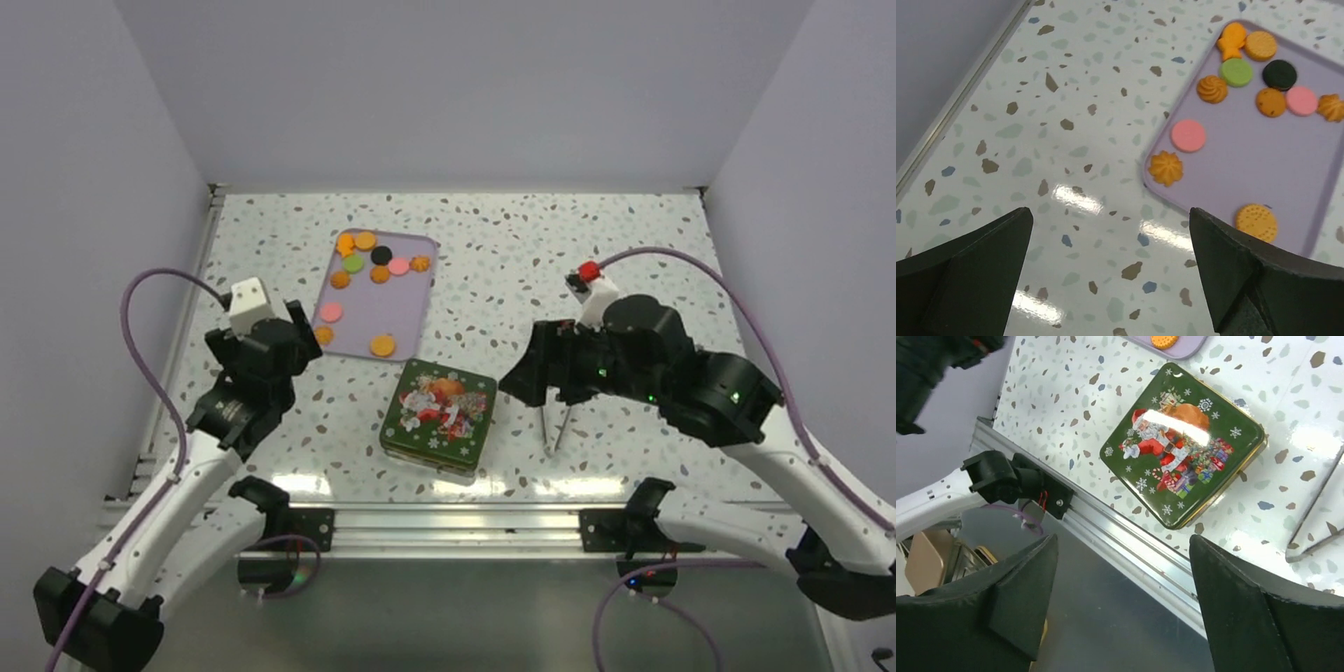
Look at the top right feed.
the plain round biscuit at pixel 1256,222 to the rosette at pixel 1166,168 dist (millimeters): 119
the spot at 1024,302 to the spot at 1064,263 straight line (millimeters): 55
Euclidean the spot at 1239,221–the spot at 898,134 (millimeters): 422
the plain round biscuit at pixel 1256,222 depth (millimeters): 309
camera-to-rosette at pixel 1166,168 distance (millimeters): 326
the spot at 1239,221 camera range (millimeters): 309
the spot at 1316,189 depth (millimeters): 337
